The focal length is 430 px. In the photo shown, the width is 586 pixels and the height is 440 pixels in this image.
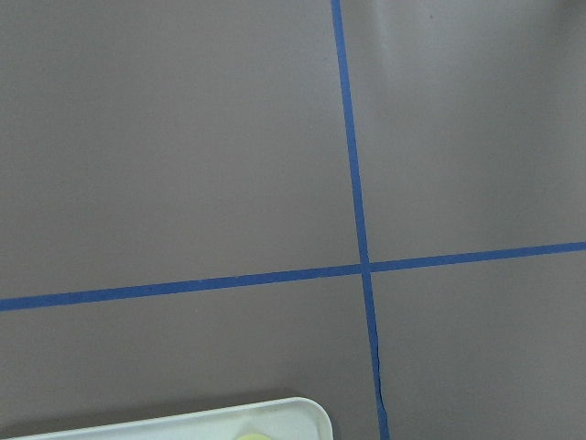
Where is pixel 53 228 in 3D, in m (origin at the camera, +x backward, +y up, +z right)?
(-0.377, -0.005, -0.213)

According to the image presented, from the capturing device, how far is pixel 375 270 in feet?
1.458

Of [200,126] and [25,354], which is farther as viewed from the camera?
[200,126]

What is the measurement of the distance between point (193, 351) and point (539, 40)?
553 millimetres

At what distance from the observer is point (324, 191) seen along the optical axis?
1.450ft

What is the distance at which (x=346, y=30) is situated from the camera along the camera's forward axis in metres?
0.473

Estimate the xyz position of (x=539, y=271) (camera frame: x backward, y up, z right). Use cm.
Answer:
(-49.1, -5.7, 28.5)

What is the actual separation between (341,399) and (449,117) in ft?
1.081

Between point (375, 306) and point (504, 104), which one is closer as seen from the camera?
point (375, 306)

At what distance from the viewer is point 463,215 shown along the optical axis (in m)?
0.477

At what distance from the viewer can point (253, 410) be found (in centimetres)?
39.5

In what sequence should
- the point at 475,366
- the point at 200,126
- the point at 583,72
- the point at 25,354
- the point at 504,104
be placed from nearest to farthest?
the point at 25,354 < the point at 200,126 < the point at 475,366 < the point at 504,104 < the point at 583,72

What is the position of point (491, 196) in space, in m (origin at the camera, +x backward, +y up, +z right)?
(-0.489, 0.030, 0.227)

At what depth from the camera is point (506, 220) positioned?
49.0 cm

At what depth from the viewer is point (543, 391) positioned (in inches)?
18.56

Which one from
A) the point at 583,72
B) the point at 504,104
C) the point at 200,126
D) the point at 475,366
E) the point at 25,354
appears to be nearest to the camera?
the point at 25,354

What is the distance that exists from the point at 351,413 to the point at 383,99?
33.1 centimetres

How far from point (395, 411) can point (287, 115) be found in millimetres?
321

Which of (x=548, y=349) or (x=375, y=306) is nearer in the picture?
(x=375, y=306)

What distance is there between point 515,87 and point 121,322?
1.681 ft

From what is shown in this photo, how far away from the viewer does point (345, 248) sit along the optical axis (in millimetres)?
439

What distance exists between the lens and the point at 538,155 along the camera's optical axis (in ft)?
1.683

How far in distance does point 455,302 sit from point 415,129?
195mm
